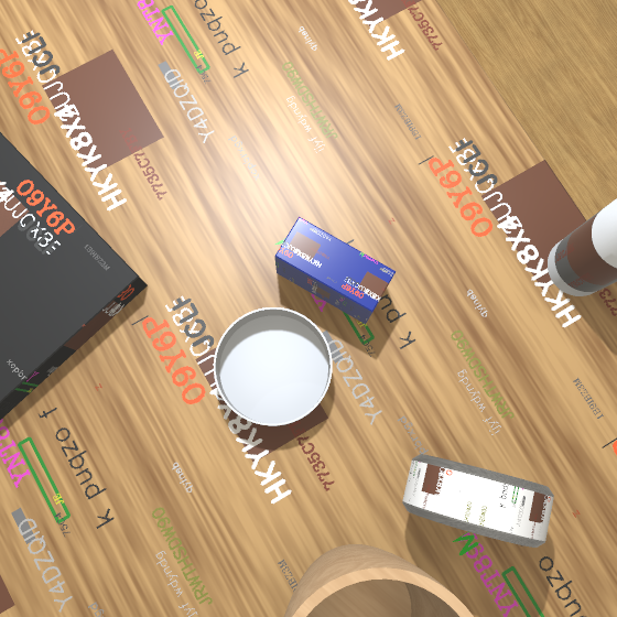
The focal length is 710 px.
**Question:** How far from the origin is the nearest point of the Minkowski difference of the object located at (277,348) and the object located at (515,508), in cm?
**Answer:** 6.7

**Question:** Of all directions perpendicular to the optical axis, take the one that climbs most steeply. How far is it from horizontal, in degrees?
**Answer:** 11

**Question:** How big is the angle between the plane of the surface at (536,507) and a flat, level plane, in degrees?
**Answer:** 35

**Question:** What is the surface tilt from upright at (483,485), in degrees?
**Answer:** 79

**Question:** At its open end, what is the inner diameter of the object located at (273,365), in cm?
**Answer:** 7.4

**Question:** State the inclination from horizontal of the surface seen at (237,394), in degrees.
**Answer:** 0

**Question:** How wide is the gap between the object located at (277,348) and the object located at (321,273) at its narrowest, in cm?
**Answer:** 2.0

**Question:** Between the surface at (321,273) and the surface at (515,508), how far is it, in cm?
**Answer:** 17.8

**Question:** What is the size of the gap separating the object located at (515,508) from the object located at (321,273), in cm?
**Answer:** 9.1

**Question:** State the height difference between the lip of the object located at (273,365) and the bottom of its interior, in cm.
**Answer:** 2.2

